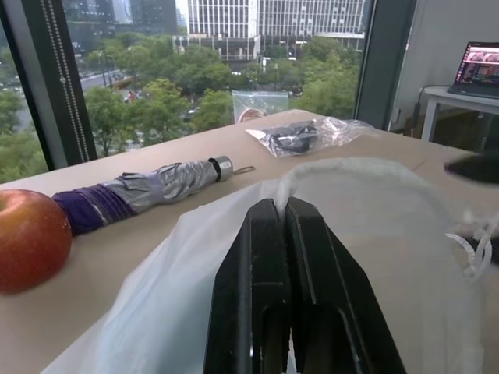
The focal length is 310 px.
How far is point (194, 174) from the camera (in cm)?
38.2
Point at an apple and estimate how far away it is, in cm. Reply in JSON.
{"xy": [35, 229], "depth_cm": 23.8}
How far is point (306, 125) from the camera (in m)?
0.57
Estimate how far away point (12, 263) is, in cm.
23.2
